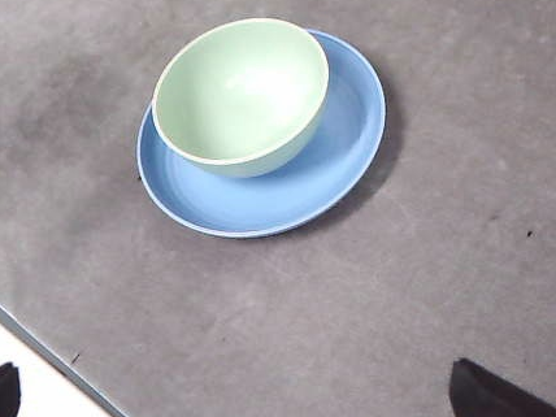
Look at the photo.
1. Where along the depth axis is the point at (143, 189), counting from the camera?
Roughly 0.487 m from the viewpoint.
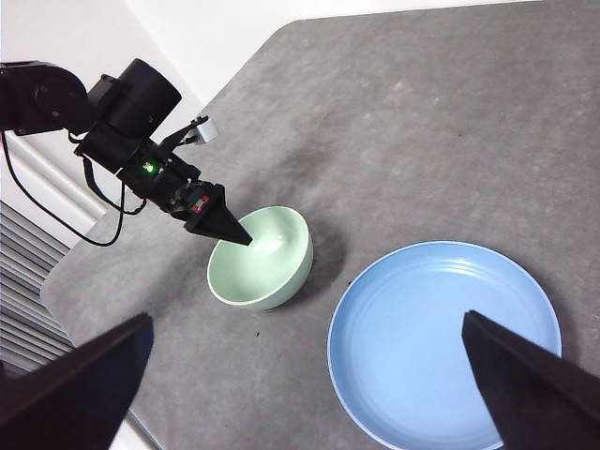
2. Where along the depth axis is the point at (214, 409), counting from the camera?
Roughly 0.452 m from the viewpoint.
